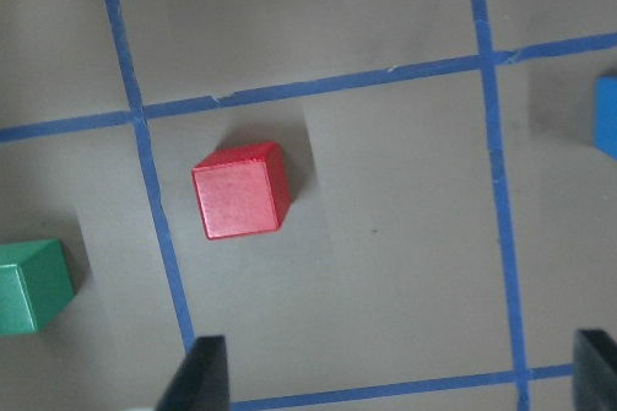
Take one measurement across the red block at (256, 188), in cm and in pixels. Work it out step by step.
Real size: about 6.2 cm
Opposite edges: (198, 198), (288, 183)
Size in pixels = sqrt((288 - 198)^2 + (198 - 183)^2) = 91 px
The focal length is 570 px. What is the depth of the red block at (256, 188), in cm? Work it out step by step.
Distance = focal length * real size / size in pixels = 570 * 6.2 / 91 = 38.8 cm
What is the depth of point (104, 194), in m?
0.41
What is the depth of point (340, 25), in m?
0.38
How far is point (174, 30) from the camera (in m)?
0.39
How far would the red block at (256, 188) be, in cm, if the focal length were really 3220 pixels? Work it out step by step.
Distance = focal length * real size / size in pixels = 3220 * 6.2 / 91 = 219.4 cm
